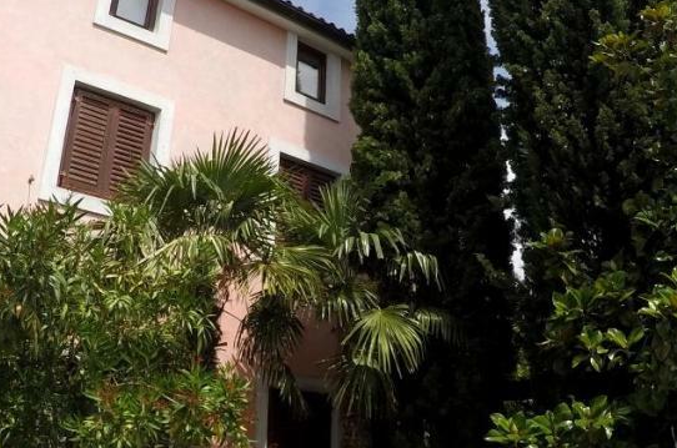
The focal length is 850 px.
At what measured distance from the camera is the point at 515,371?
9.10 m

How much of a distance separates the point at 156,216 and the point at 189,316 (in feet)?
5.82

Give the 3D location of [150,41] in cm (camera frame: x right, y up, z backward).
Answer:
(-267, 259, -1206)

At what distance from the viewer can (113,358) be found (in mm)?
6892

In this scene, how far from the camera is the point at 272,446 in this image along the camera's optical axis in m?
11.8

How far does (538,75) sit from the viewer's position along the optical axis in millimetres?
8782

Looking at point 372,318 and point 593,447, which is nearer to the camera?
point 593,447

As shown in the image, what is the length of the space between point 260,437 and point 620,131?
6.24 metres

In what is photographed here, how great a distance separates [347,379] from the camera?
32.2 ft

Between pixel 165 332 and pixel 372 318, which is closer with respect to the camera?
pixel 165 332

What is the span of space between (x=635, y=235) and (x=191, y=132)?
262 inches

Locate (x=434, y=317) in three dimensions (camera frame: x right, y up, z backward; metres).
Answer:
(1.11, -1.09, -9.96)

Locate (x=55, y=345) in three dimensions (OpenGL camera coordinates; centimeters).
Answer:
(-226, -97, -681)

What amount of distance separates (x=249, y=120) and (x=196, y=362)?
560 centimetres

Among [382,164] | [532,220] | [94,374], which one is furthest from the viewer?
[382,164]

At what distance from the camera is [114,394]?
6667mm

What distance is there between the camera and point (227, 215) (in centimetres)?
924

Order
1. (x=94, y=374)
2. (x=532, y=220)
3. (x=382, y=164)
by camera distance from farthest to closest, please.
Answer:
(x=382, y=164)
(x=532, y=220)
(x=94, y=374)

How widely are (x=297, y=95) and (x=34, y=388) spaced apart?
784 centimetres

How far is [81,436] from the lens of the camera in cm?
653

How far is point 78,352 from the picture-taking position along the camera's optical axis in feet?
22.8

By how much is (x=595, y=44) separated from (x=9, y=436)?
20.7 feet

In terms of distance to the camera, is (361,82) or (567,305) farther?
(361,82)
